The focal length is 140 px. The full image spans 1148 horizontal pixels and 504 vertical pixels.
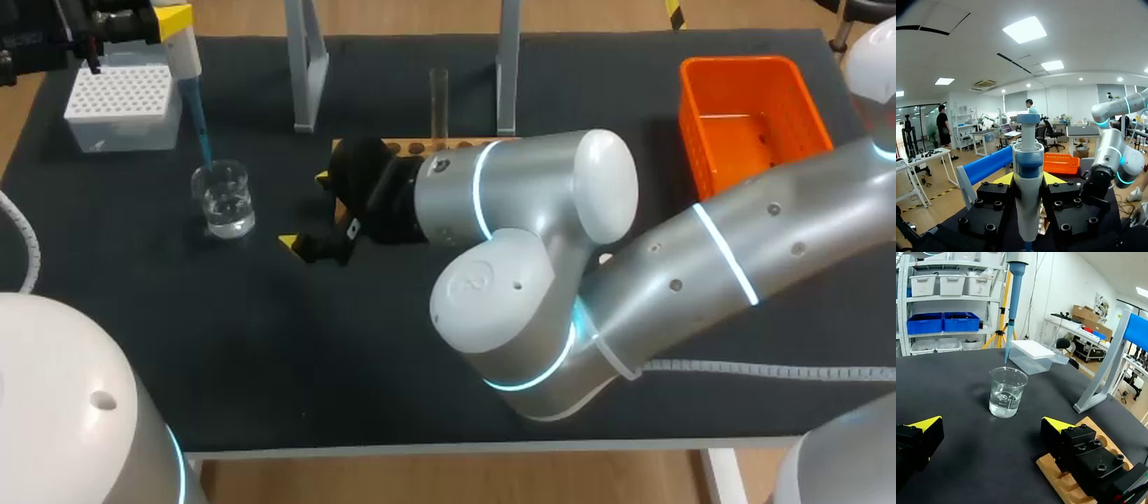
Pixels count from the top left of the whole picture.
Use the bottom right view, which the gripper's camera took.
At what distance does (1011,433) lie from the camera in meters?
0.236

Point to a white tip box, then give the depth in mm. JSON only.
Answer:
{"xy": [1033, 351], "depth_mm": 419}

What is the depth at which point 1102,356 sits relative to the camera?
339.3cm

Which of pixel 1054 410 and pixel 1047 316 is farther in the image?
pixel 1047 316

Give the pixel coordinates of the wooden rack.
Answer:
[1078, 497]

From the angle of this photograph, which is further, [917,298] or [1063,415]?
[917,298]

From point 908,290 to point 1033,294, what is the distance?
2.056 m

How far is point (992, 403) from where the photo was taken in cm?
25.1

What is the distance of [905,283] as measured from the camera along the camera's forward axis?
0.761 meters

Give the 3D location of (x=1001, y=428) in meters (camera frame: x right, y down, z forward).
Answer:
(-0.034, 0.093, 0.241)

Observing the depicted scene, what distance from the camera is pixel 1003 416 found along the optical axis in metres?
0.259

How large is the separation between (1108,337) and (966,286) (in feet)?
10.541

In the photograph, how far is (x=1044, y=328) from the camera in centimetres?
255.8

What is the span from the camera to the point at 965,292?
125.3cm

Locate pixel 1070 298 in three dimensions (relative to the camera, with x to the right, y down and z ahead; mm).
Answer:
(1238, -1812, 2729)

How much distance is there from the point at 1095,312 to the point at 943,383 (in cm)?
457.3

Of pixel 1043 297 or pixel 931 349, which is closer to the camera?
pixel 931 349

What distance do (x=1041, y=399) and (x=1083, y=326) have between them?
2.148 meters

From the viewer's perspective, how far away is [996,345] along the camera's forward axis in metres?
1.718

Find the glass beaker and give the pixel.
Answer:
(1007, 391)
